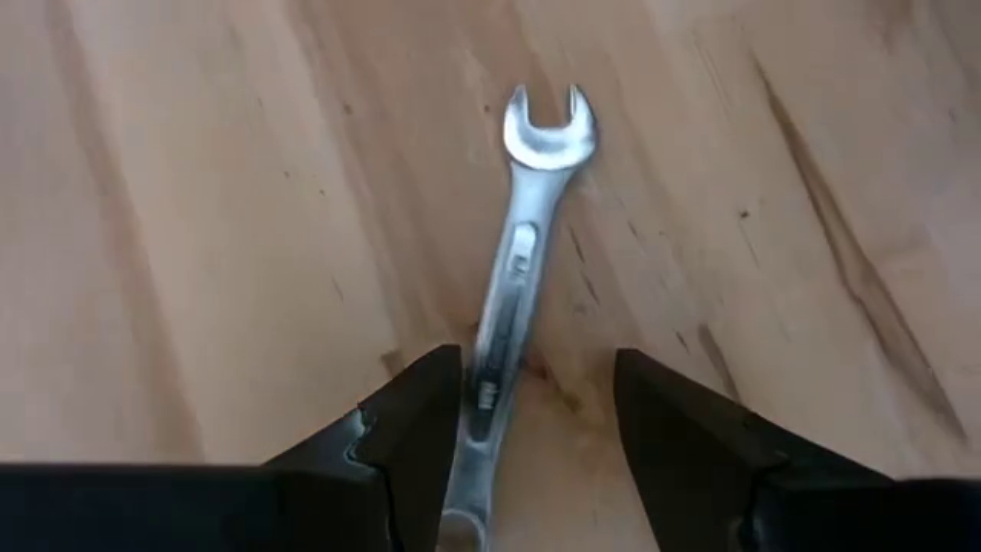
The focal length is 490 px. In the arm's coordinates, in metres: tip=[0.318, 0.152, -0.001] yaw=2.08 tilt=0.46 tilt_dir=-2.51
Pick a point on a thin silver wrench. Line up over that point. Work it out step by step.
Thin silver wrench: at (514, 261)
Spot straight below the gripper: (540, 360)
Error right in the picture ≈ -0.006 m
Error up in the picture ≈ 0.023 m
Picture right, in the arm's axes = (cos(yaw), sin(yaw)) = (cos(2.08), sin(2.08)) = (-0.487, 0.873)
Picture up, in the arm's axes = (-sin(yaw), cos(yaw)) = (-0.873, -0.487)
Move = error right × picture right + error up × picture up = -0.006 × (-0.487, 0.873) + 0.023 × (-0.873, -0.487) = (-0.017, -0.016) m
Goal = tip + move = (0.318, 0.152) + (-0.017, -0.016) = (0.301, 0.136) m
Length of the move = √((-0.017)² + (-0.016)²) = 0.023 m
Lined up already (within 0.02 m)? 0.023 ≥ 0.02, so no
